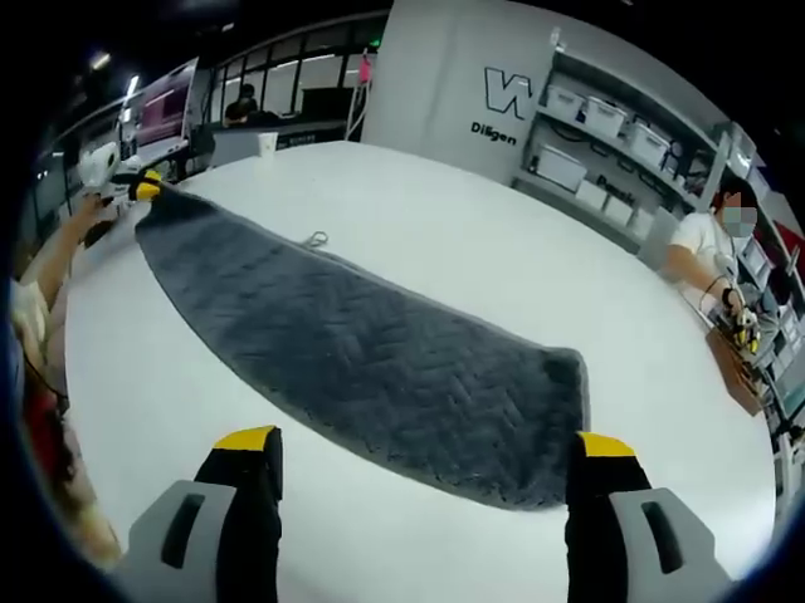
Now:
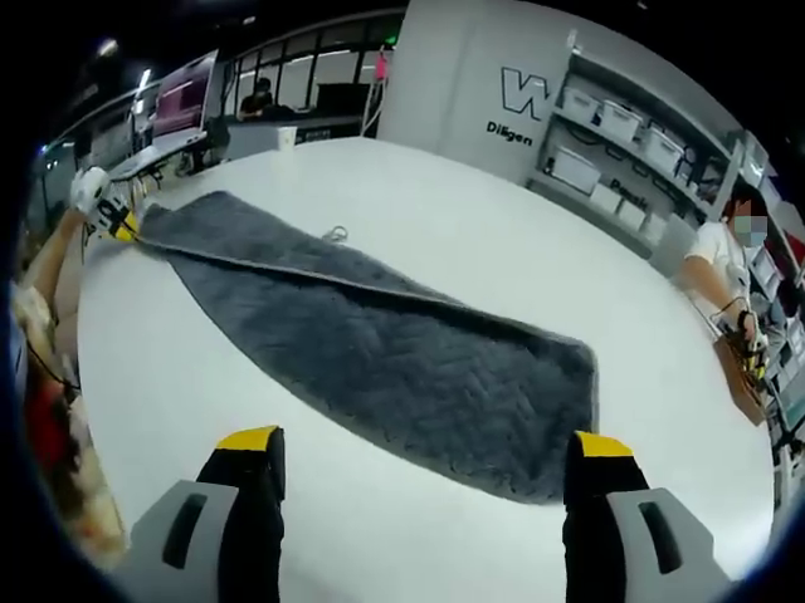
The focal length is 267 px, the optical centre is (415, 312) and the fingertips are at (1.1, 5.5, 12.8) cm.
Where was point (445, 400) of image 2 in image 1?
[428, 407]
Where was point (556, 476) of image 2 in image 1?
[546, 483]
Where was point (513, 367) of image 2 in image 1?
[499, 368]
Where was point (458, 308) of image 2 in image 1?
[440, 311]
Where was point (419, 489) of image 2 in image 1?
[406, 500]
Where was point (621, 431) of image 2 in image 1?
[615, 430]
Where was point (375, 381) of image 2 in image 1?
[355, 390]
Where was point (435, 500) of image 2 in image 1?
[425, 510]
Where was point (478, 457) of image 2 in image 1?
[464, 467]
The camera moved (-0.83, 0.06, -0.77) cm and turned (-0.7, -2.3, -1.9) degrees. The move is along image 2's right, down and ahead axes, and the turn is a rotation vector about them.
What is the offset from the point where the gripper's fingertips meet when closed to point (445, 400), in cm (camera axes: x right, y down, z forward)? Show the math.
Match in image 1: (428, 407)
Lens distortion: small
With the camera's turn undone = (428, 407) rotated by (0.7, 2.3, 1.9) degrees = (436, 404)
Parallax in x = 436 − 445 = -9 px, too small to triangulate
Depth by eye ≈ 20.4 cm
Right of the camera ≈ 2.4 cm
Down from the camera ≈ 7.0 cm
From the fingertips = (right, down, depth) − fingertips = (2.4, 7.0, 20.4) − (1.1, 5.5, 12.8) = (1.3, 1.5, 7.6) cm
If I closed now, would that point be between the fingertips? no
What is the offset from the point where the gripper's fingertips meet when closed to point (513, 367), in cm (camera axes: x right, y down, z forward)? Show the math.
Match in image 1: (499, 368)
Lens distortion: small
With the camera's turn undone = (499, 368) rotated by (0.7, 2.3, 1.9) degrees = (509, 368)
Parallax in x = 509 − 513 = -4 px, too small to triangulate
Depth by eye ≈ 24.0 cm
Right of the camera ≈ 9.4 cm
Down from the camera ≈ 5.3 cm
From the fingertips = (right, down, depth) − fingertips = (9.4, 5.3, 24.0) − (1.1, 5.5, 12.8) = (8.3, -0.2, 11.2) cm
If I closed now, would that point be between the fingertips? no
